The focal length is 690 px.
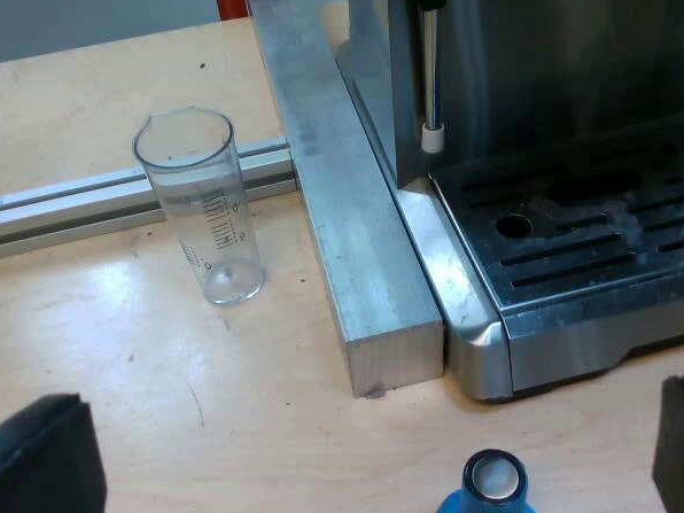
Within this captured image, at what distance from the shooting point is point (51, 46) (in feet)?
3.12

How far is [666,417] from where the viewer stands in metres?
0.12

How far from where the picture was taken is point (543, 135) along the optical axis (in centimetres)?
41.9

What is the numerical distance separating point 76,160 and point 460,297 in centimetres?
36.0

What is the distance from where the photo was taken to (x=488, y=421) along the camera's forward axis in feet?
1.19

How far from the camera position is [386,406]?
37.6 cm

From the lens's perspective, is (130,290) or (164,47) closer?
(130,290)

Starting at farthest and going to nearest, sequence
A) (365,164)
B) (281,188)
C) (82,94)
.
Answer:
(82,94) → (281,188) → (365,164)

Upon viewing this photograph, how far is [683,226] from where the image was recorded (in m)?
0.37

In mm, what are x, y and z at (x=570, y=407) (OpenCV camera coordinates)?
(121, 80, 364)

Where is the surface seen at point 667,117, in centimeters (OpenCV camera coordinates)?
(20.0, -8.5, 43.0)

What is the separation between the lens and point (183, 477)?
1.182 feet

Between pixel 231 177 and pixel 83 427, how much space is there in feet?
0.90

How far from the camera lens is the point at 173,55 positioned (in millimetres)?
672

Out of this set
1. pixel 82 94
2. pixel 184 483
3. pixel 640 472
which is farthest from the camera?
pixel 82 94

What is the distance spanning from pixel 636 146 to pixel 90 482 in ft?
1.27

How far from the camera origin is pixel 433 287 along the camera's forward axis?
36.6cm

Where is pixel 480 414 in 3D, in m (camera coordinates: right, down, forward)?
(0.074, 0.084, 0.367)

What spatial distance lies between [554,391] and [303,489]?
0.14 m

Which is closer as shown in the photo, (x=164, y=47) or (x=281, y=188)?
(x=281, y=188)

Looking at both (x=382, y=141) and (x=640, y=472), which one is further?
(x=382, y=141)

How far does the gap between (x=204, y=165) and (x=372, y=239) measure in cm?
10.1

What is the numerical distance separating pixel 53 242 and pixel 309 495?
27.2 cm
